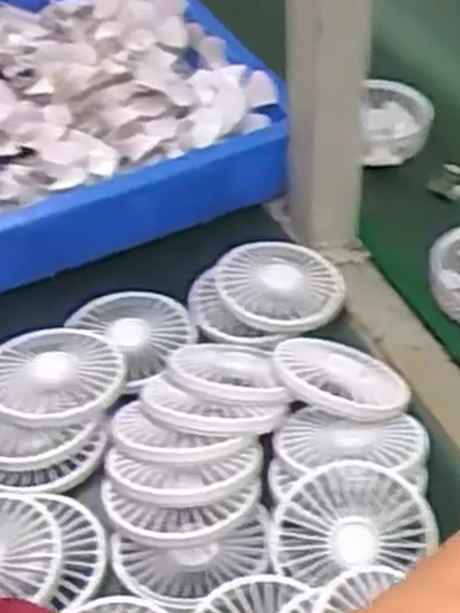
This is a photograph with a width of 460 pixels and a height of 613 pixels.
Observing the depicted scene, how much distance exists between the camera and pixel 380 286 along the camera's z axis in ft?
2.181

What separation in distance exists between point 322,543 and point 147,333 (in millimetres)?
213

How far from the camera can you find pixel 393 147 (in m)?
0.758

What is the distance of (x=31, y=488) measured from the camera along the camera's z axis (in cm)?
54.3

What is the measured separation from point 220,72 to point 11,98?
0.179m

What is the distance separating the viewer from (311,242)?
692 millimetres

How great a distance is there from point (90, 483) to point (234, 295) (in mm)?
172

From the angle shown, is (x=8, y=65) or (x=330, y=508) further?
(x=8, y=65)

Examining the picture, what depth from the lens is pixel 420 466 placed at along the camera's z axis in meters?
0.512

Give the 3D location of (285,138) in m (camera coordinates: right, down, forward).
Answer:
(0.041, -0.122, 0.674)

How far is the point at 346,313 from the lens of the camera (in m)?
0.635

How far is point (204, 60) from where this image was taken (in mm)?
771

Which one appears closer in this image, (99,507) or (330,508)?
(330,508)

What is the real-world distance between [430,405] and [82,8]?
0.527 metres

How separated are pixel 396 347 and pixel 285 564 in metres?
0.193

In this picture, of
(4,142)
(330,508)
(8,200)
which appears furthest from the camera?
(4,142)

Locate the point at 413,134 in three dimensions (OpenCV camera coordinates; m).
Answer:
(0.155, -0.144, 0.761)

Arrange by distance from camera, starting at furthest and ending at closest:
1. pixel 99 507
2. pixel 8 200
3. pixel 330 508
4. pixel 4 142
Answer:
pixel 4 142 > pixel 8 200 > pixel 99 507 > pixel 330 508

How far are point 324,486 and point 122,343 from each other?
0.627 feet

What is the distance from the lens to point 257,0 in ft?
3.556

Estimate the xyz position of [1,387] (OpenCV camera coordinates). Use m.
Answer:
(-0.143, 0.052, 0.581)

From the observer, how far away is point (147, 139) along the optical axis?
2.260 ft

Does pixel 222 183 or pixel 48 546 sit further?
pixel 222 183
